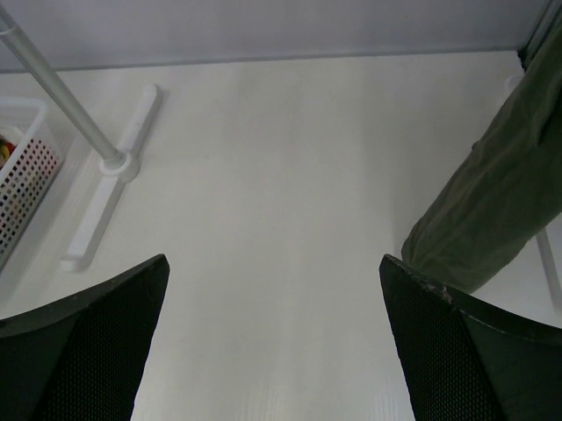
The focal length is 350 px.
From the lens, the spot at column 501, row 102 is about 54 cm away.
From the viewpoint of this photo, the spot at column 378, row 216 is 47 cm away.
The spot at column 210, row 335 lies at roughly 42 cm from the camera.
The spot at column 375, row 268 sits 43 cm from the camera.
